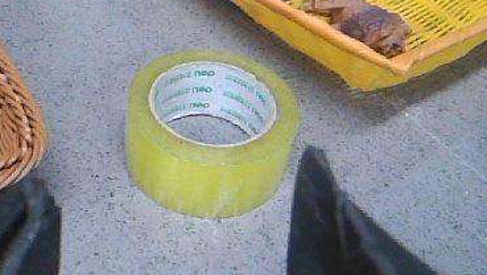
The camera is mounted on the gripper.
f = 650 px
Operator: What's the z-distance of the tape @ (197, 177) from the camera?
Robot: about 37.7 cm
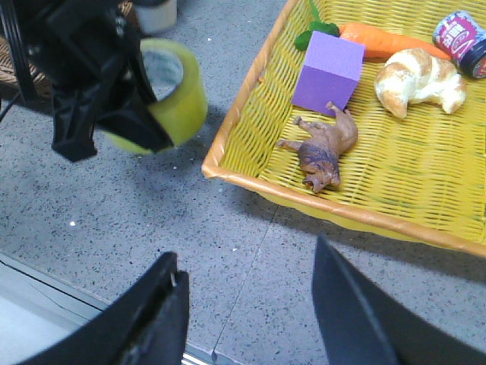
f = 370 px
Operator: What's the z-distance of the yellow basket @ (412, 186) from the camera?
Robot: about 37.5 cm
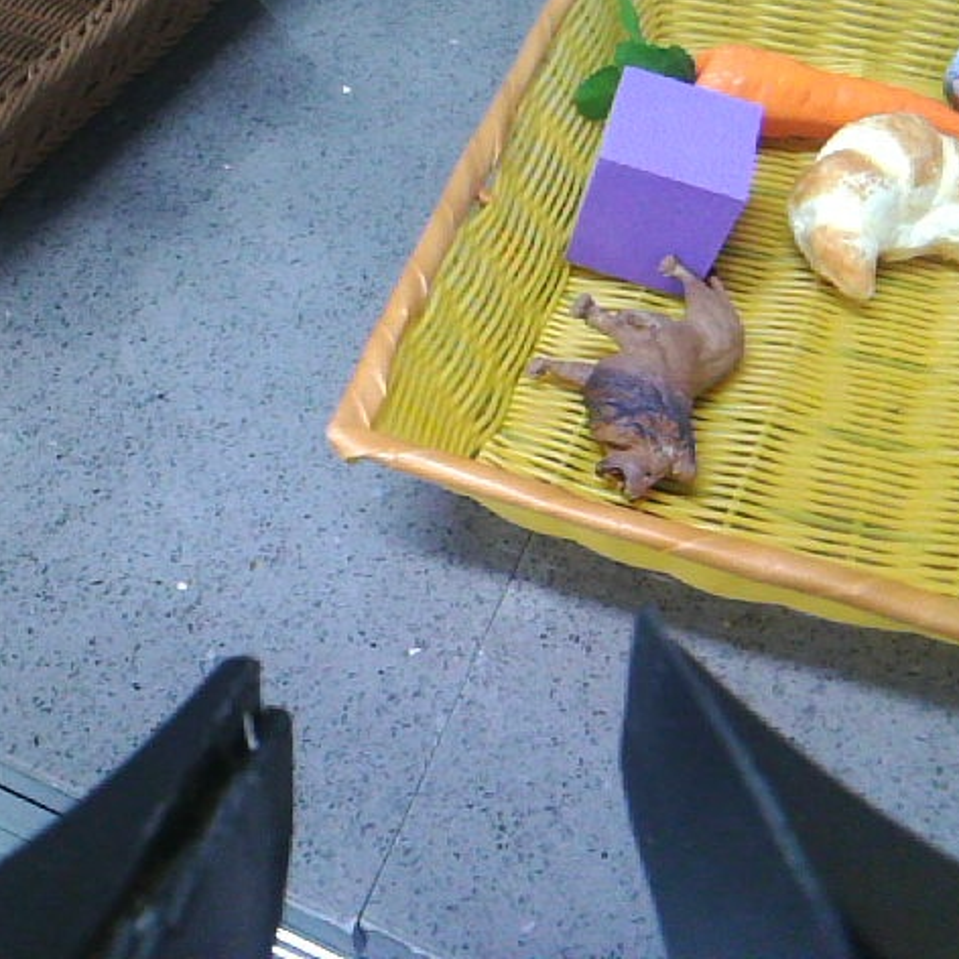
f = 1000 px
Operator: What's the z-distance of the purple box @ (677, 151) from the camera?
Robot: about 39.4 cm
